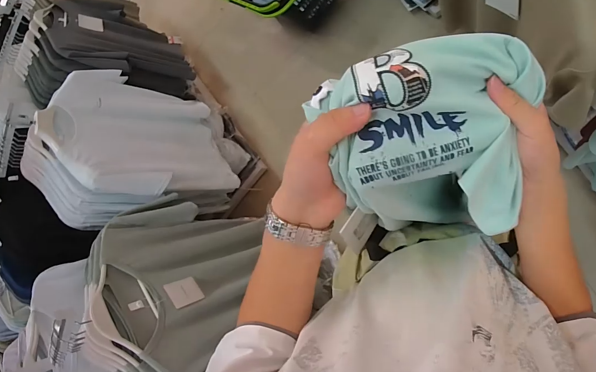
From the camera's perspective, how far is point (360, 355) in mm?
247

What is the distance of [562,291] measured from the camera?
26.3 cm

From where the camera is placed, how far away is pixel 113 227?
67.9cm

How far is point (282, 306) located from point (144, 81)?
1.079m

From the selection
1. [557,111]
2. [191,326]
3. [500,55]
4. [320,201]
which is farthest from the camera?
[191,326]

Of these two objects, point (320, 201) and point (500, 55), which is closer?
point (500, 55)

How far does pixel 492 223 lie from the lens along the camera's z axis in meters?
0.266

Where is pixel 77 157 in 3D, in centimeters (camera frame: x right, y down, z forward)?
(-55.0, -7.8, 71.0)

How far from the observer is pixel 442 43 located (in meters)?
0.220

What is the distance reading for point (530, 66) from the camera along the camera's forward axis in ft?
0.669

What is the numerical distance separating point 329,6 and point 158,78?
0.831 metres

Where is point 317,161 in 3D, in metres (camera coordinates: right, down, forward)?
(0.015, -0.018, 0.260)

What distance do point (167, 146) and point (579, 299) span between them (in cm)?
99.2

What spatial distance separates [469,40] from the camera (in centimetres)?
21.2

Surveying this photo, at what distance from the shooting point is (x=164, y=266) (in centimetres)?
71.6

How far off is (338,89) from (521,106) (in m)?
0.144

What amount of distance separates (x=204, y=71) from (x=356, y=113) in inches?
75.75

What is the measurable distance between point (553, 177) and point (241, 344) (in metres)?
0.353

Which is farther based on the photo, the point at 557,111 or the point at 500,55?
the point at 557,111

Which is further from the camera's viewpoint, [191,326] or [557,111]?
[191,326]

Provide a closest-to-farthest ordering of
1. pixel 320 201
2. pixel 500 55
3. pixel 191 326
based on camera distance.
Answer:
pixel 500 55 < pixel 320 201 < pixel 191 326

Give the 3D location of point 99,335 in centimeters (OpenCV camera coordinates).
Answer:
(-39.9, 26.5, 53.1)

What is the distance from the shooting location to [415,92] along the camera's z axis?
221mm
